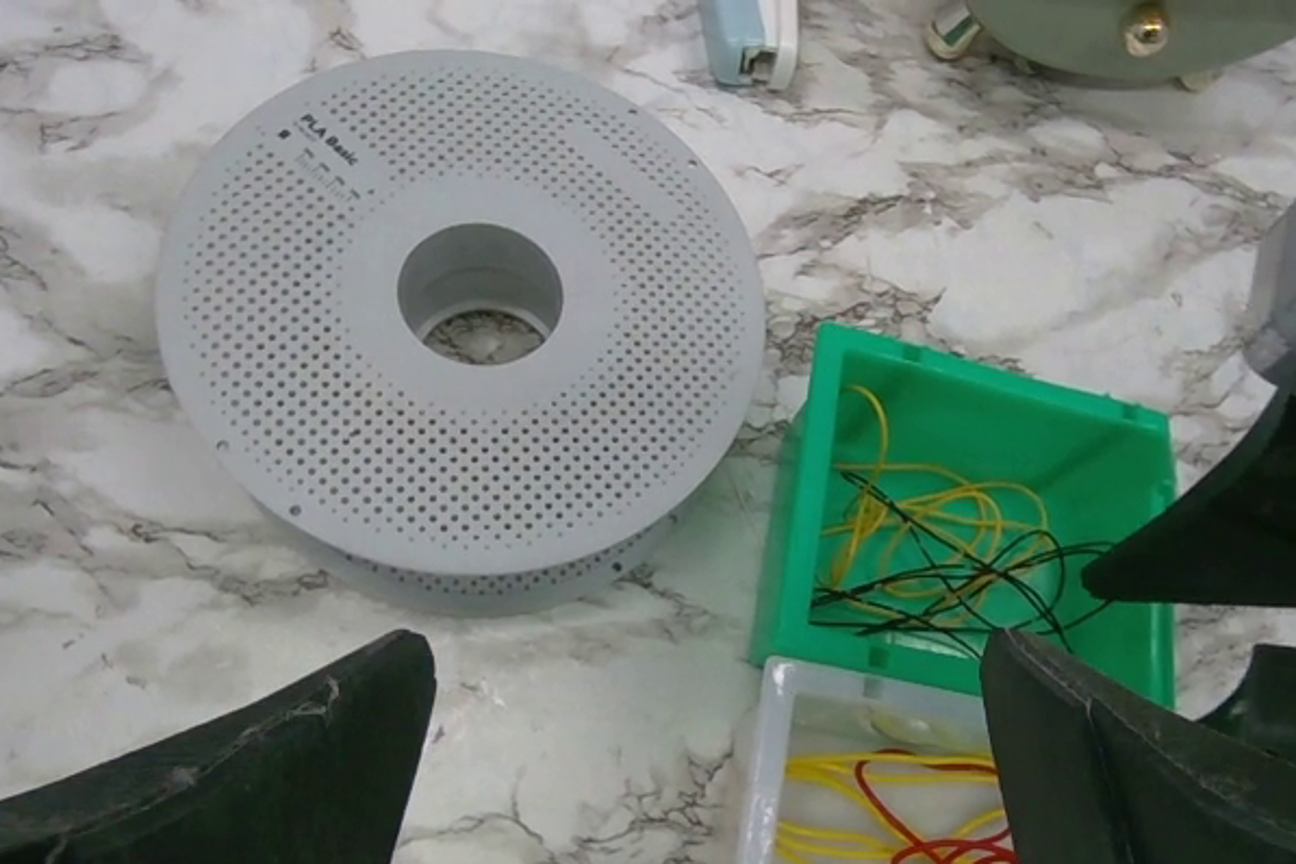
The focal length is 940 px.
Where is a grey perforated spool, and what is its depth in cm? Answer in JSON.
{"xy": [446, 185], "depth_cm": 32.8}
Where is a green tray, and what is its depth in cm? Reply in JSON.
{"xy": [995, 424], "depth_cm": 36.3}
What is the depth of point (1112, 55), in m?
0.464
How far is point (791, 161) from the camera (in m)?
0.448
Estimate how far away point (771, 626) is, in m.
0.302
